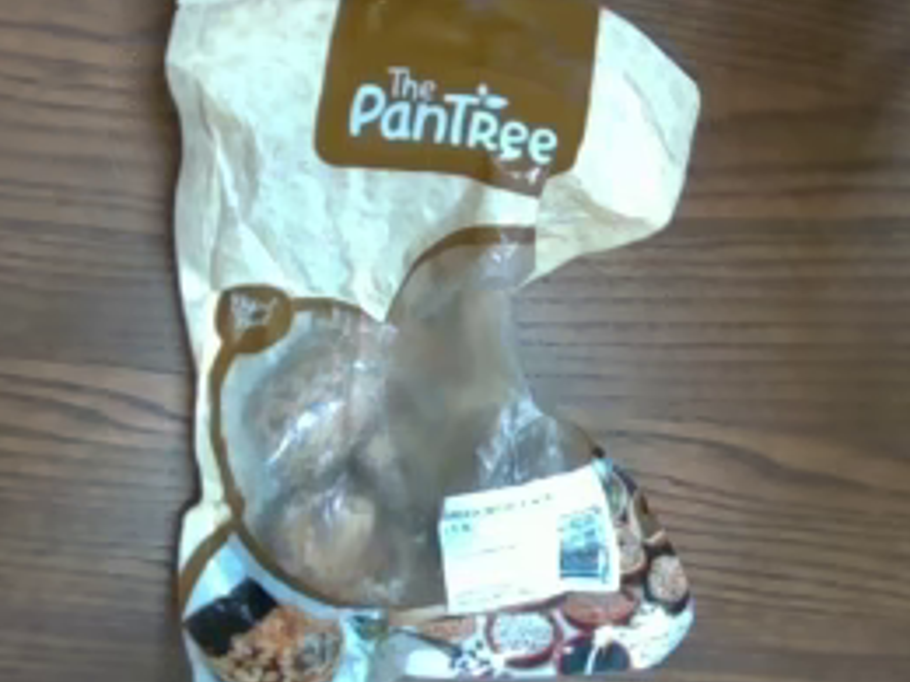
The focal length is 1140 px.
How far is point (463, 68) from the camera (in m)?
0.290
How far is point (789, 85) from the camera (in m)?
0.389
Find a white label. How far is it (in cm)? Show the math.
Position in the image: (526, 536)
Edges: (443, 555), (609, 526)
Apparent size = √((609 - 443)² + (555 - 526)²) = 169 px
True size ≈ 4.6 cm
Depth = focal length · true size / apparent size = 1140 · 4.6 / 169 = 31.0 cm
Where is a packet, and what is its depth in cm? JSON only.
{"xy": [432, 117], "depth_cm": 28.9}
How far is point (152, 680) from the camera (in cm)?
33.4
